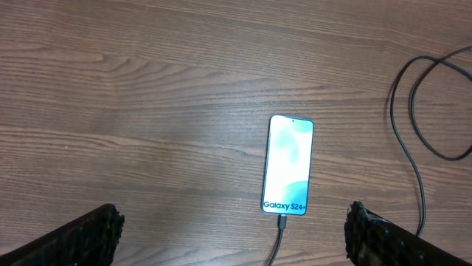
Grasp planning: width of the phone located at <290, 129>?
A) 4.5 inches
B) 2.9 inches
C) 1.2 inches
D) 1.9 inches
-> B) 2.9 inches
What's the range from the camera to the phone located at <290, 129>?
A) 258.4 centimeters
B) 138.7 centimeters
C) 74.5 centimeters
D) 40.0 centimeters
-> D) 40.0 centimeters
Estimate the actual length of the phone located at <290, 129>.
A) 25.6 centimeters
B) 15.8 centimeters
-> B) 15.8 centimeters
